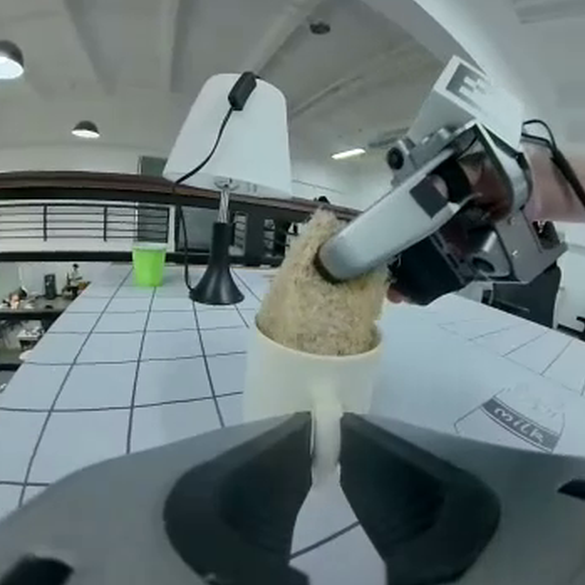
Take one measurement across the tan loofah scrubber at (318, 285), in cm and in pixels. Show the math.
Real size ≈ 6.0 cm
Opposite edges: (281, 267), (379, 315)
Size in the image = √((379 - 281)² + (315 - 267)²) = 109 px
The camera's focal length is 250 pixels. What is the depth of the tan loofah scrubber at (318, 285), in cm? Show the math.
Distance = focal length · real size / size in the image = 250 · 6.0 / 109 = 13.8 cm
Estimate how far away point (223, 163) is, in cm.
30.1
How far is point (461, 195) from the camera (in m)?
0.14
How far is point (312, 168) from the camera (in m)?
5.74
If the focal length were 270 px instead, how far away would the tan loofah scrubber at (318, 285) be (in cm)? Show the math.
Distance = focal length · real size / size in the image = 270 · 6.0 / 109 = 14.9 cm
